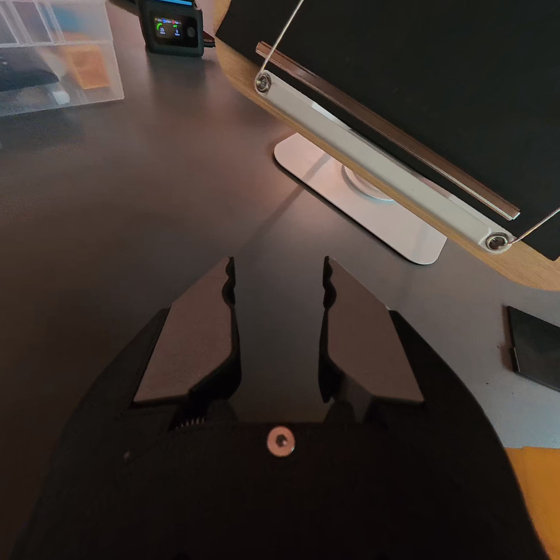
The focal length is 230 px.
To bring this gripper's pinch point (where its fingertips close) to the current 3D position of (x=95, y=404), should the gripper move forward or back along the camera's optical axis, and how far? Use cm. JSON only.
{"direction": "back", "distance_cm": 9.3}

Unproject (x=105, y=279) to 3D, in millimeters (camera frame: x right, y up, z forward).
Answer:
(-128, 1, 172)

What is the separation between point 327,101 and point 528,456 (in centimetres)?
24.7

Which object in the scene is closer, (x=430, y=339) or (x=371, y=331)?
(x=371, y=331)

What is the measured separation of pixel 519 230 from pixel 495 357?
0.13 meters

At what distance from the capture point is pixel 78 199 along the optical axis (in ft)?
0.65

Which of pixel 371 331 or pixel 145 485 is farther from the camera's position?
pixel 371 331

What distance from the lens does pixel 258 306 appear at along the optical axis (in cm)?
19.0

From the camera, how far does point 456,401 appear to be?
0.202ft

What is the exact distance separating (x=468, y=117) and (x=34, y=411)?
1.009 feet

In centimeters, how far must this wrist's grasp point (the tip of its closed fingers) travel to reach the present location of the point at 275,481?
12.0

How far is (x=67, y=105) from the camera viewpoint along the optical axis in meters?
0.24

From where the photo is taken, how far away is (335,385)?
0.233ft

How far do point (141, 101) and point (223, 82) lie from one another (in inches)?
4.77

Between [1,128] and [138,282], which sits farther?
[1,128]

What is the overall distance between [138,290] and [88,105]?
22.8 cm

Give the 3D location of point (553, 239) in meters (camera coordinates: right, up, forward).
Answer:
(0.172, 0.025, 0.148)

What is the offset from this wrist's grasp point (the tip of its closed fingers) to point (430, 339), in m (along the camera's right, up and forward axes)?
(0.137, -0.068, 0.060)

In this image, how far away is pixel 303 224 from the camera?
0.792ft

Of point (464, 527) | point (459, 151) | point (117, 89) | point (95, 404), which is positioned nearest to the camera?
point (464, 527)

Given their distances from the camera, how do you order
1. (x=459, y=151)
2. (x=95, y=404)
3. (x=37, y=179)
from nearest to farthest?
1. (x=95, y=404)
2. (x=459, y=151)
3. (x=37, y=179)

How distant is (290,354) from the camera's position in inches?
7.01

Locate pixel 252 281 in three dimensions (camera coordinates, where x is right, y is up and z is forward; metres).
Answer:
(-0.024, -0.001, 0.199)

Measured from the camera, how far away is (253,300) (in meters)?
0.19

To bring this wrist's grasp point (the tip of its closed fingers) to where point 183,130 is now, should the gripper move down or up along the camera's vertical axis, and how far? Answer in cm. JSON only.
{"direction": "up", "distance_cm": 15.5}

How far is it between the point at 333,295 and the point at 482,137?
14.7 cm

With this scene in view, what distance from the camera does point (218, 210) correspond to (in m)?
0.23
